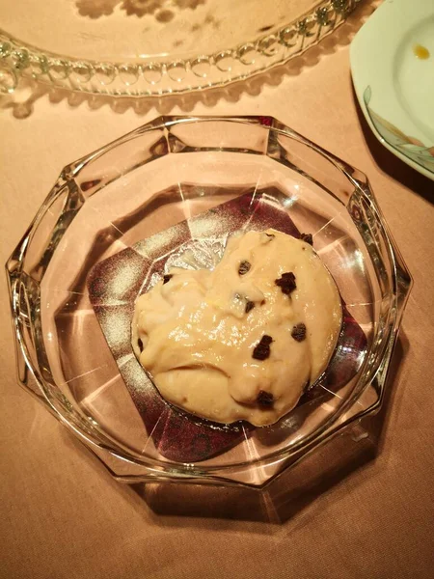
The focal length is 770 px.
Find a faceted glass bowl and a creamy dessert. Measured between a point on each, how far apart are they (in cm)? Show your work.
Faceted glass bowl: at (157, 204), depth ≈ 29.9 cm
Creamy dessert: at (240, 329), depth ≈ 25.3 cm
Gap across the image ≈ 5.6 cm
Depth gap = 29.9 − 25.3 = 4.6 cm
Total distance = √(gap across the image² + depth gap²) = √(5.6² + 4.6²) = 7.2 cm
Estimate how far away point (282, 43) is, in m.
0.311
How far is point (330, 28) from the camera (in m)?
0.317
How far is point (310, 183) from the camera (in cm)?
29.2
